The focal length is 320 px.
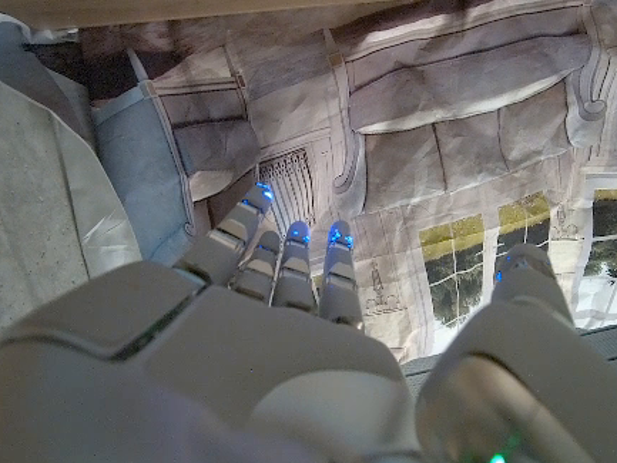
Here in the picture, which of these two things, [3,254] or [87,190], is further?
[87,190]

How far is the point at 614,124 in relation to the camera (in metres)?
0.71

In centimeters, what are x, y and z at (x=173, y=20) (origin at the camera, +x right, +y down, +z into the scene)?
(-23.6, -34.4, 58.0)

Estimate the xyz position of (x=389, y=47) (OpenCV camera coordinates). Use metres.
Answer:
(0.163, -0.337, 0.625)

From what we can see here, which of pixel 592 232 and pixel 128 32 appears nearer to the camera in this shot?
pixel 128 32

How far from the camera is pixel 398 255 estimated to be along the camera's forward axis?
0.72 m

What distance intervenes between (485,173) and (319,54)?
1.429 feet

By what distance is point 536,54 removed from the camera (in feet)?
2.18

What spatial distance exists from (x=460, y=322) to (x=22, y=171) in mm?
932

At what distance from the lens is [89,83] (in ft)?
1.94

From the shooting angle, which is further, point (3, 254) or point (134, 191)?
point (134, 191)

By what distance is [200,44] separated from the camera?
1.939ft

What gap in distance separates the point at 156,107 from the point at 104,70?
0.10 metres

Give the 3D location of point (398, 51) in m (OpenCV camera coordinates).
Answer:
(0.185, -0.339, 0.641)

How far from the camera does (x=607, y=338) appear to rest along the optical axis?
173.4cm

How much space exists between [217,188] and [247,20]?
0.28 m

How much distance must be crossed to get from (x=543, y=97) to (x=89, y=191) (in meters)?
0.97

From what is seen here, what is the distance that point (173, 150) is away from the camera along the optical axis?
628 millimetres

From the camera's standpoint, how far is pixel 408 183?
70.1 centimetres

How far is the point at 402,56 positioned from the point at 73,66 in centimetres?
61.5

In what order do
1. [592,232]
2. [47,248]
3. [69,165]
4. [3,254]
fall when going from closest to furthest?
[3,254] → [47,248] → [69,165] → [592,232]

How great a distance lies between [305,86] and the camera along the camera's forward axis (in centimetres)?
59.3

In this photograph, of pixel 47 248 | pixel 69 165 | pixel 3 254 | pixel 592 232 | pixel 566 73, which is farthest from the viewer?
pixel 592 232
